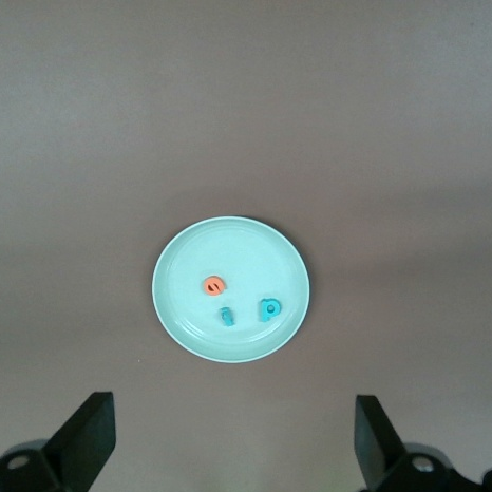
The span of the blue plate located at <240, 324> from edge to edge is 198mm.
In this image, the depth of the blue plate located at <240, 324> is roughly 551mm.
